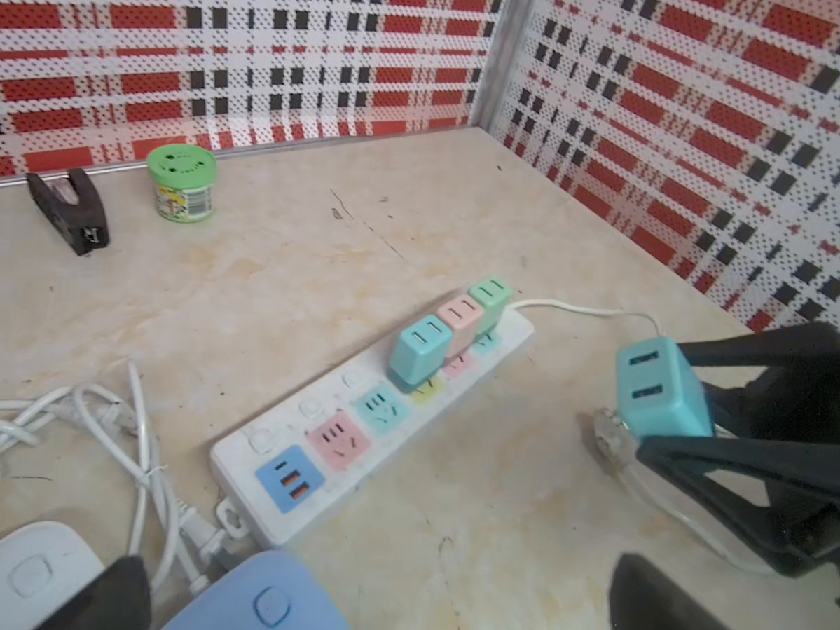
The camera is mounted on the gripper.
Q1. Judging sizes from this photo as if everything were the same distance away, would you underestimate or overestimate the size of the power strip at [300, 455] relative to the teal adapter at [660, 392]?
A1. underestimate

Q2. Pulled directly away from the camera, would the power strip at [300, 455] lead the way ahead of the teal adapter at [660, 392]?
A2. yes

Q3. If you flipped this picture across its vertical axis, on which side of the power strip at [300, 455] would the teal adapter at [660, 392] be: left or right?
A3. left

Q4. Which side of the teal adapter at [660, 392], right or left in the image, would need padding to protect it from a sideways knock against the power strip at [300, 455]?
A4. left

